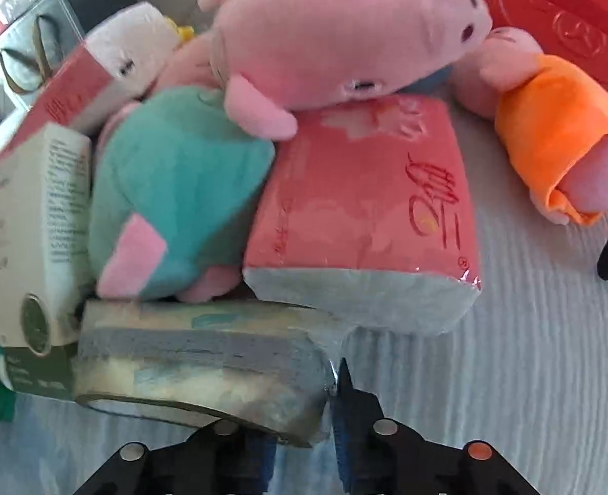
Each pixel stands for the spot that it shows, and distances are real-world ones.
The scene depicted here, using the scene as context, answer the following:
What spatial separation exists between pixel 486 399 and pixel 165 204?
0.165 m

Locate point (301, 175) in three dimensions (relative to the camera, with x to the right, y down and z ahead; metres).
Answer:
(-0.001, -0.027, 0.116)

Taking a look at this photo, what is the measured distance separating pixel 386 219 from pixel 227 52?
9.2cm

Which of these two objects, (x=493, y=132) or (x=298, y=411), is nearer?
(x=298, y=411)

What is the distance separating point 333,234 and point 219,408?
0.066 m

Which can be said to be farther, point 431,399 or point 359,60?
point 431,399

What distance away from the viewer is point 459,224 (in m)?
0.101

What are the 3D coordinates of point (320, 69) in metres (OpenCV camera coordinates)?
(0.006, -0.064, 0.099)

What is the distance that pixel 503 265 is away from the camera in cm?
14.9

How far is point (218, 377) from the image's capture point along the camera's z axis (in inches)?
3.32

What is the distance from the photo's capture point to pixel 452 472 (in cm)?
5.7

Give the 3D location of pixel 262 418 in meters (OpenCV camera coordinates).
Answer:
(-0.012, 0.048, 0.079)

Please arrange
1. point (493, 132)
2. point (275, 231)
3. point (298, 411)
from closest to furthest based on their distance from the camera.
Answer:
point (298, 411) < point (275, 231) < point (493, 132)

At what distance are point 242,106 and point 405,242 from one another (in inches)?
2.98

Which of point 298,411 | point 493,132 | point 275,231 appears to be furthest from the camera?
point 493,132

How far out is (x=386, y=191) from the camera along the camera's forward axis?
4.26 inches

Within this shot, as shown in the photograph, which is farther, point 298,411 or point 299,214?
point 299,214

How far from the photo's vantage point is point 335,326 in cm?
11.6

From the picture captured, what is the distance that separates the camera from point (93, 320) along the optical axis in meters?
0.101

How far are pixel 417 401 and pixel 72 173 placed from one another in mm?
205

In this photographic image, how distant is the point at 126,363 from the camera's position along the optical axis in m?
0.086

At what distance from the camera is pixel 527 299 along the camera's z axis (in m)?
0.138

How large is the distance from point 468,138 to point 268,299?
185 millimetres
